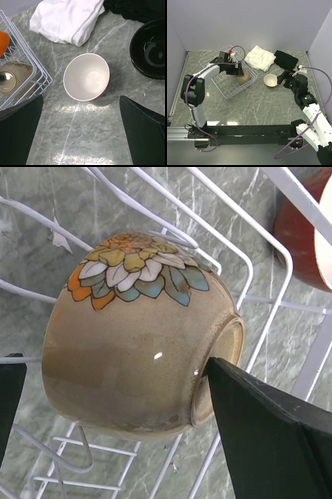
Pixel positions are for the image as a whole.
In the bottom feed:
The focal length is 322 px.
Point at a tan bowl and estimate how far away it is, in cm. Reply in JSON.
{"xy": [137, 373], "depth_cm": 12.9}
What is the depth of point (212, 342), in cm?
13.4
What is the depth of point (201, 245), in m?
0.269
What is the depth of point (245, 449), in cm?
10.2
